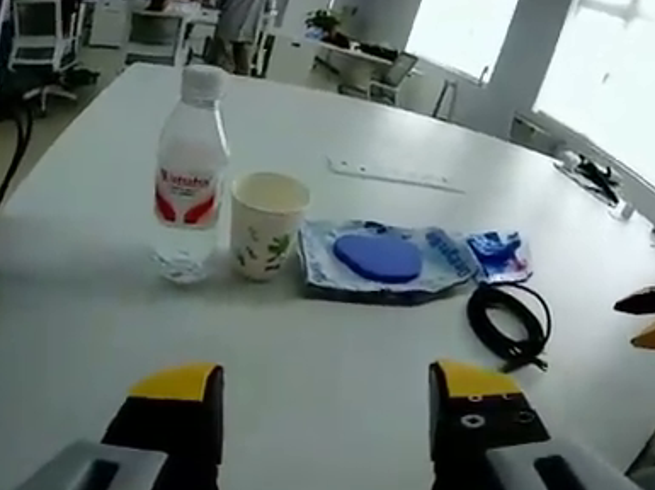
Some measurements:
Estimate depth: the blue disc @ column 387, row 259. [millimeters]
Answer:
Roughly 385 mm.
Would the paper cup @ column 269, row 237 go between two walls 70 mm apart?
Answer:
Yes
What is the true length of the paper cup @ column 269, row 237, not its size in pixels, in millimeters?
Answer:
That's around 96 mm.
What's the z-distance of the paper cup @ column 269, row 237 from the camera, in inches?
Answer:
Its depth is about 11.3 in.
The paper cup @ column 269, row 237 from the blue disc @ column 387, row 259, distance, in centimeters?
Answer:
Straight line: 15.1 cm.
